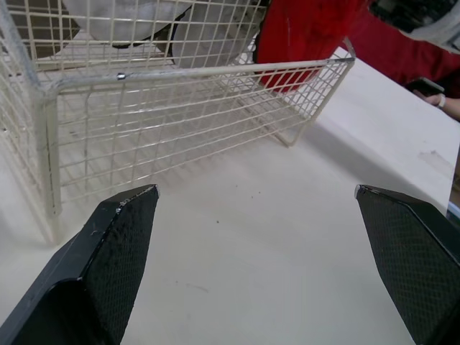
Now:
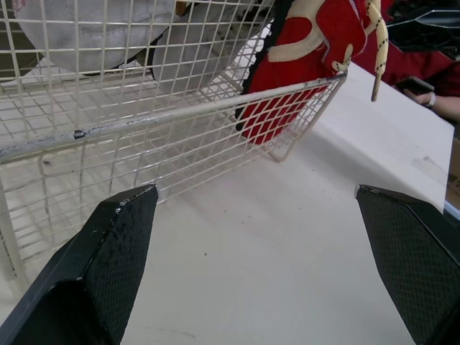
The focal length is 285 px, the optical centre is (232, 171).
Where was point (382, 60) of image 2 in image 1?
moved
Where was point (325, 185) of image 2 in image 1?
[331, 169]
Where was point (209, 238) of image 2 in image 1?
[221, 207]
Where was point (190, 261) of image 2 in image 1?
[203, 224]
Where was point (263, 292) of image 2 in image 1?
[271, 255]
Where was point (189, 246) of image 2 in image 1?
[203, 211]
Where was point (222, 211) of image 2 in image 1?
[233, 184]
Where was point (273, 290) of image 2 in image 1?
[280, 254]
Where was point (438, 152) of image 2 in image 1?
[446, 148]
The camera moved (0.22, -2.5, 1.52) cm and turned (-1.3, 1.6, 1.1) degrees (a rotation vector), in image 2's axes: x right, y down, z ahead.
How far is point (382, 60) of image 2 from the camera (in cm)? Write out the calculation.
Same point in image 1: it moved, so can't triangulate
Estimated depth ≈ 16.3 cm
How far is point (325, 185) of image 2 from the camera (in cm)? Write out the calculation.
Same point in image 1: (331, 169)
Lens distortion: small
Without the rotation = (331, 169) rotated by (1.3, -1.6, -1.1) degrees = (322, 161)
Shift in y = 161 - 185 = -24 px
Pixels from centre = 161 - 171 = -10 px
Depth = (focal length · move down - pixels from centre · move ahead) / shift = (285 · (-2.5) - (-10) · 1.52) / (-24) = (-712.5 - (-15.2)) / (-24) = -697.3 / (-24) = 29.1 cm
